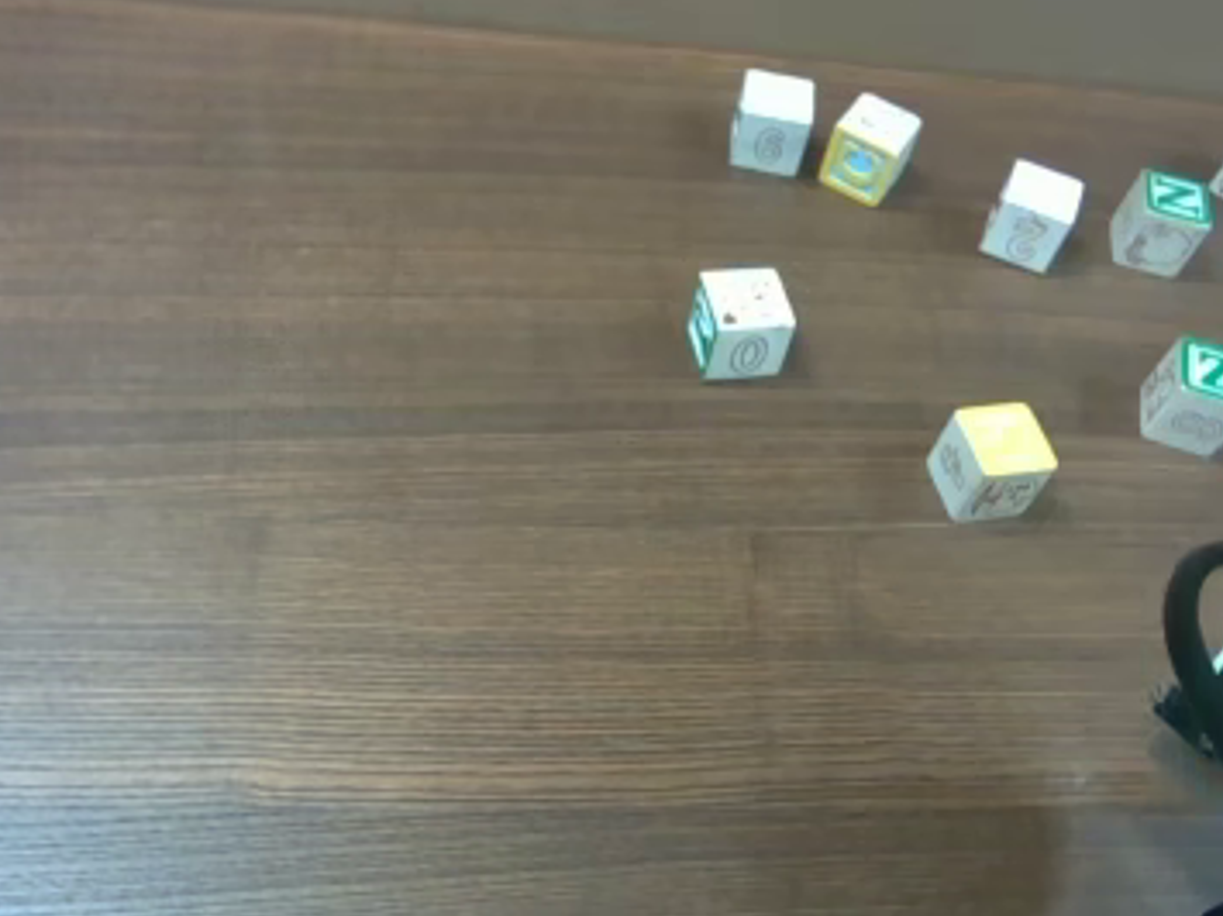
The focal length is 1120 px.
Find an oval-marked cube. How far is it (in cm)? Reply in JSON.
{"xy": [1200, 387], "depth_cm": 42.4}
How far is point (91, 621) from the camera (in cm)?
34.3
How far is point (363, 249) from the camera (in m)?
0.437
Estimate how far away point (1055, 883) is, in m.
0.346
